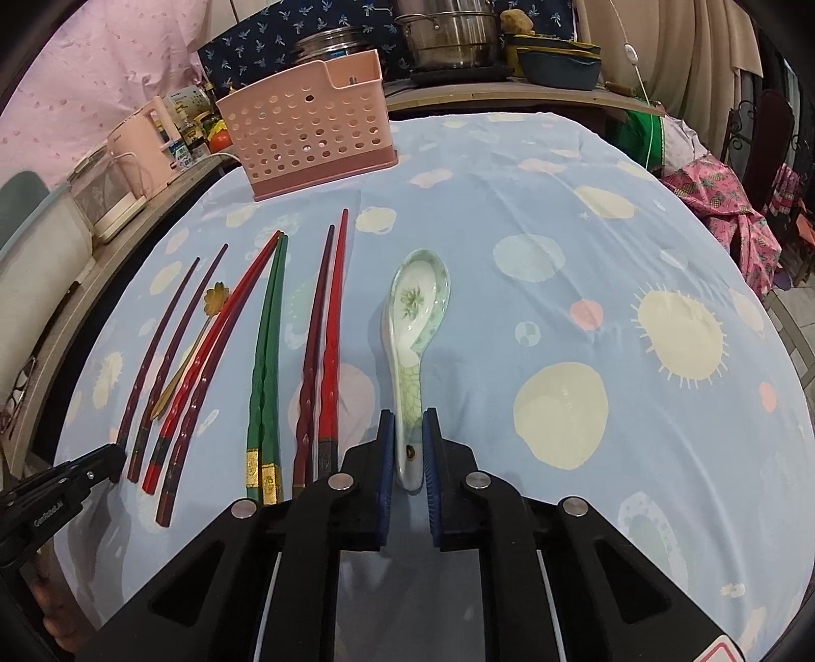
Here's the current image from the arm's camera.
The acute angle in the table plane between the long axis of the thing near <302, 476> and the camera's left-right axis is 89 deg.
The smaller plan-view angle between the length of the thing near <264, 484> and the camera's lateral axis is 79 deg.
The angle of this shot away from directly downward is 40 deg.
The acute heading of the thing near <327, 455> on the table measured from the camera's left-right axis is 89 deg.
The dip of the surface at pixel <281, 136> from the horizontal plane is 90 deg.
